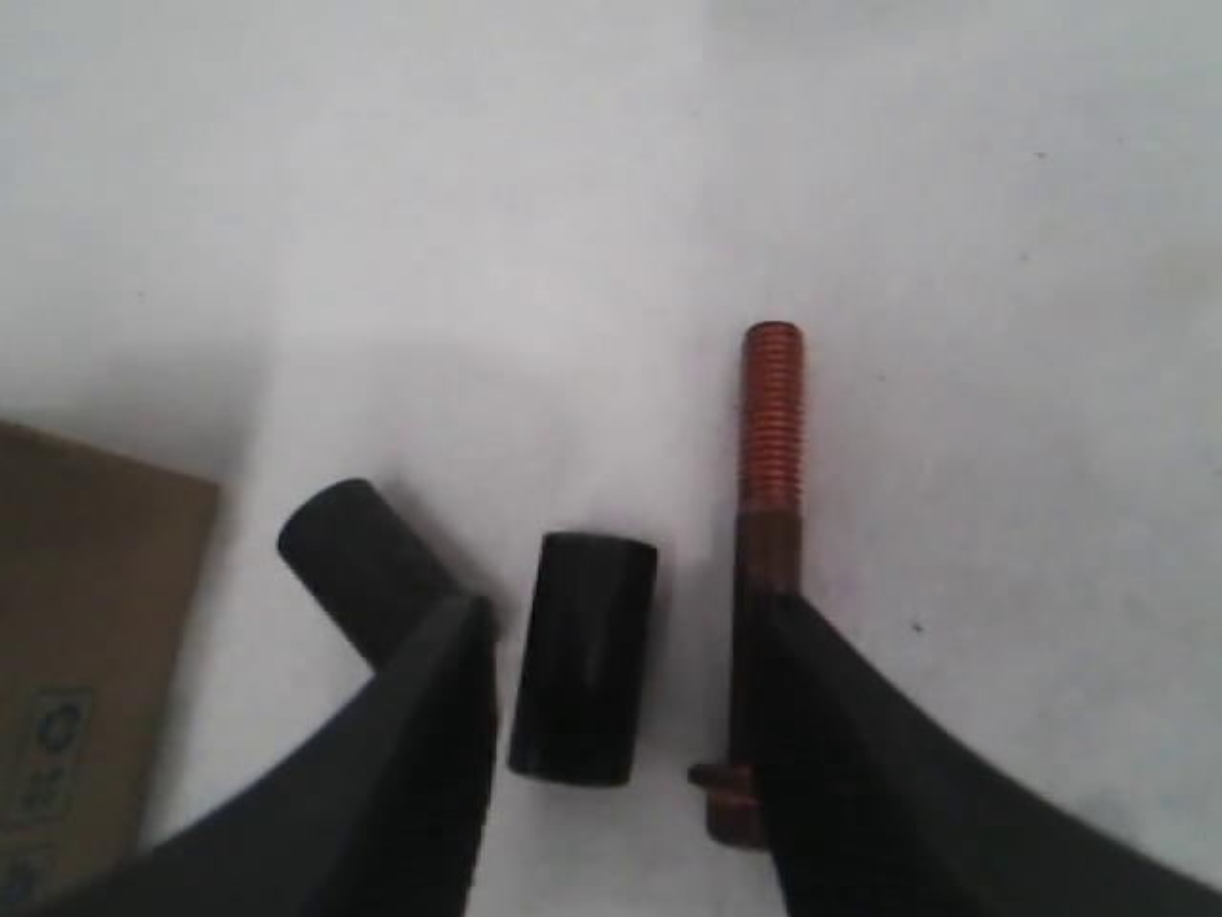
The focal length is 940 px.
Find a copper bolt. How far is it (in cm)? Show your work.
Position in the image: (774, 352)
Edges: (724, 843), (789, 326)
Size in pixels = √((789 - 724)² + (843 - 326)²) = 521 px
Physical size ≈ 7.4 cm
Distance = focal length × physical size / size in pixels = 940 × 7.4 / 521 = 13.4 cm
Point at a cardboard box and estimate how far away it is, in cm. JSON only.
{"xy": [104, 533], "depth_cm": 14.0}
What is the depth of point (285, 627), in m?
0.17
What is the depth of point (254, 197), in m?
0.19
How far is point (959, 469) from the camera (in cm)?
14.9
